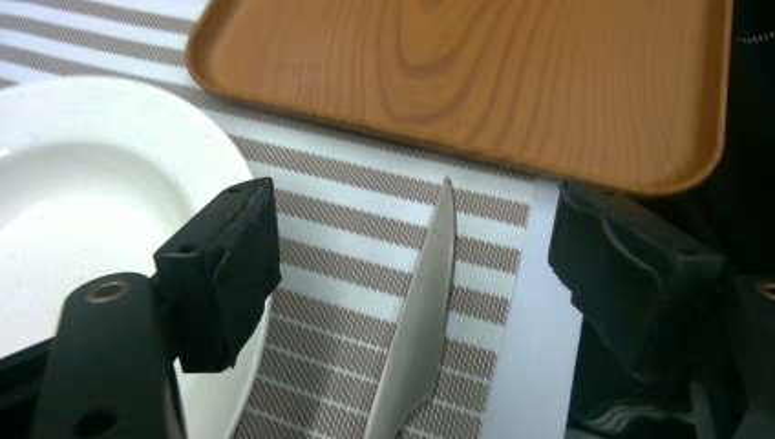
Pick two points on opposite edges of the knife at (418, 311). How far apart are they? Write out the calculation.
True span ≈ 1.8 cm
Edge pixels: (403, 307), (445, 320)
Span in pixels = √((445 - 403)² + (320 - 307)²) = 44 px
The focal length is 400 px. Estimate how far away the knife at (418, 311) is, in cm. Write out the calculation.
Depth = focal length · true span / span in pixels = 400 · 1.8 / 44 = 16.4 cm
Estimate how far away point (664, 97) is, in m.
0.191
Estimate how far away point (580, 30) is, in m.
0.209
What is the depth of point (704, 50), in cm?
19.7
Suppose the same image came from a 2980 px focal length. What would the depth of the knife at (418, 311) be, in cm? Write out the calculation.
Depth = focal length · true span / span in pixels = 2980 · 1.8 / 44 = 121.9 cm
